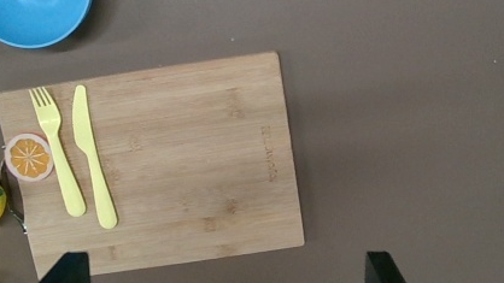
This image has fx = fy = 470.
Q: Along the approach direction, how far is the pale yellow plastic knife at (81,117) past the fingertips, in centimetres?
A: 37.1 cm.
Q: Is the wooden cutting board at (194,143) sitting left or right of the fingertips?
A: I'd say left.
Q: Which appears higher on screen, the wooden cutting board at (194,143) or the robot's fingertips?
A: The wooden cutting board at (194,143) is higher in the 2D image.
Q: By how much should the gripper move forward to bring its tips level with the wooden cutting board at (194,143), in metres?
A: I'd say 0.377 m.
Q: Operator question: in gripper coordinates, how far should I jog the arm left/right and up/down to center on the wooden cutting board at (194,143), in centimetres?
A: It's 6.4 cm to the left and 3.8 cm down in the gripper's frame.
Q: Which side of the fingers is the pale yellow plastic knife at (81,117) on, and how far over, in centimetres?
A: Looks like 19.3 cm to the left.
